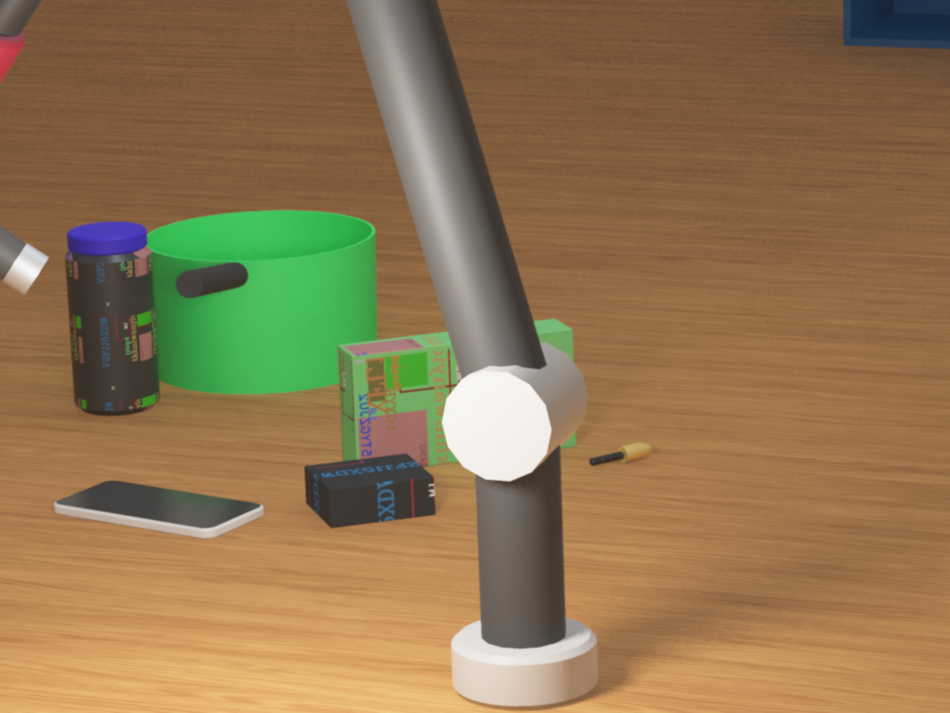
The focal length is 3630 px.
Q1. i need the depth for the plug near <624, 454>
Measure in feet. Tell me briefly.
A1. I'd estimate 9.2 feet.

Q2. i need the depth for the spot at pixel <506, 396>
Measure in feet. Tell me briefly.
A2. I'd estimate 7.3 feet.

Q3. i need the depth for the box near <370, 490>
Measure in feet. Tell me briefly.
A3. I'd estimate 8.8 feet.

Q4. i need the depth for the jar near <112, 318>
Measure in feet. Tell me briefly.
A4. I'd estimate 9.7 feet.

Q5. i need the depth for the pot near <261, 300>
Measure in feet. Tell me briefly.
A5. I'd estimate 9.9 feet.

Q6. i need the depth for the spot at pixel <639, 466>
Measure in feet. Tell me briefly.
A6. I'd estimate 9.2 feet.

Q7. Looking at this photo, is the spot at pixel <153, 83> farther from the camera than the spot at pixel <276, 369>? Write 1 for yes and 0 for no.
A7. 1

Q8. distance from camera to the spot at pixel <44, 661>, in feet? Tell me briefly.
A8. It's 7.9 feet away.

